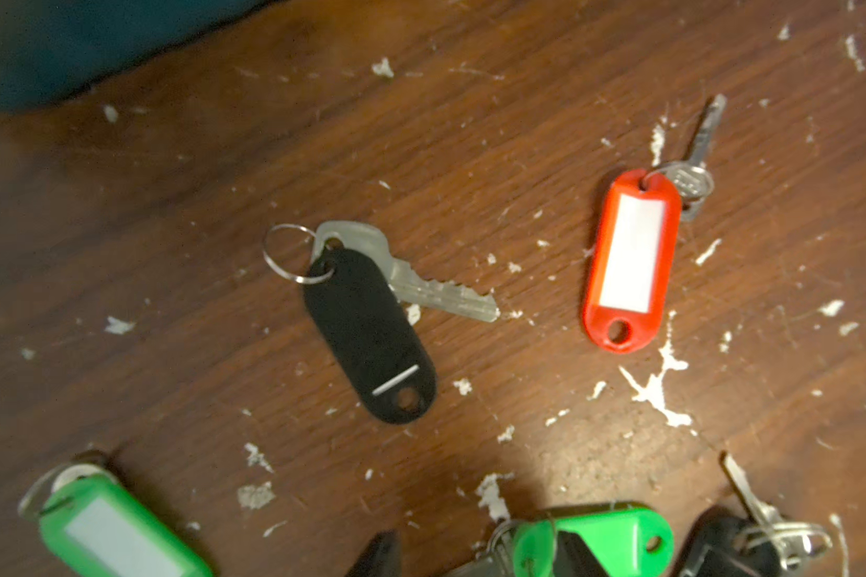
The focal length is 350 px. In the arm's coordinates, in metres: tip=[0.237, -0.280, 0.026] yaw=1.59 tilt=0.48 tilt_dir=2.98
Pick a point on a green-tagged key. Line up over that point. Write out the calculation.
Green-tagged key: pixel (608, 536)
Going straight down, the gripper lands at: (467, 521)
Gap right in the picture ≈ 0.041 m
Gap up in the picture ≈ -0.004 m
Picture right, in the arm's axes = (cos(yaw), sin(yaw)) = (cos(1.59), sin(1.59)) = (-0.019, 1.000)
Picture up, in the arm's axes = (-sin(yaw), cos(yaw)) = (-1.000, -0.019)
Move = gap right × picture right + gap up × picture up = 0.041 × (-0.019, 1.000) + (-0.004) × (-1.000, -0.019) = (0.003, 0.041) m
Goal = tip + move = (0.237, -0.280) + (0.003, 0.041) = (0.240, -0.239) m
Distance to move = √(0.003² + 0.041²) = 0.041 m
Already lined up (within 0.02 m)? 0.041 ≥ 0.02, so no
